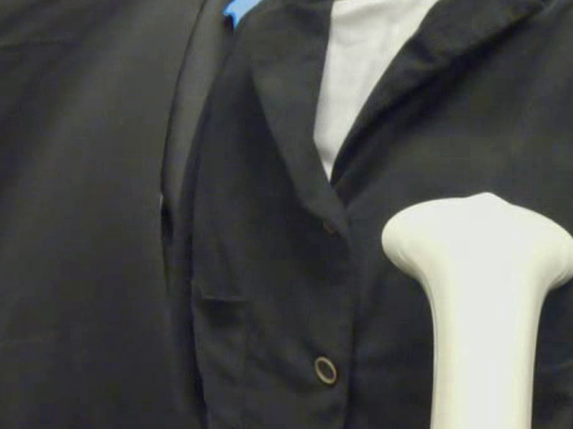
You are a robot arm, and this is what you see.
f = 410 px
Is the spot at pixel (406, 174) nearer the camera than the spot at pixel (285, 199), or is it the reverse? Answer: the spot at pixel (406, 174)
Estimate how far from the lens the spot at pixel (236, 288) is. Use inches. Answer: 14 inches
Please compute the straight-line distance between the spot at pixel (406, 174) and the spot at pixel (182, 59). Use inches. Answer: 38 inches
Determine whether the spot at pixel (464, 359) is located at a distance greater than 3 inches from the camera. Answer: yep
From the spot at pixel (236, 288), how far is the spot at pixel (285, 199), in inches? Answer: 4 inches
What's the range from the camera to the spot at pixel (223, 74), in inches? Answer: 16 inches
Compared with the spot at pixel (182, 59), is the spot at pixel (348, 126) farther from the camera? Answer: nope
